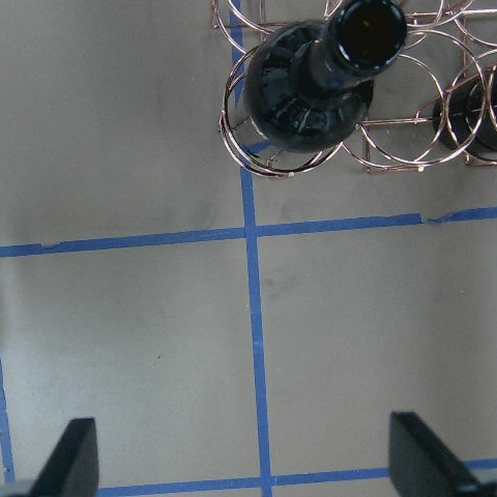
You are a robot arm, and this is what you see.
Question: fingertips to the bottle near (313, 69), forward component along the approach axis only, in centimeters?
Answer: 5.9 cm.

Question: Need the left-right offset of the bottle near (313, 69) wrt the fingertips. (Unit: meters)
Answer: Right: 0.035 m.

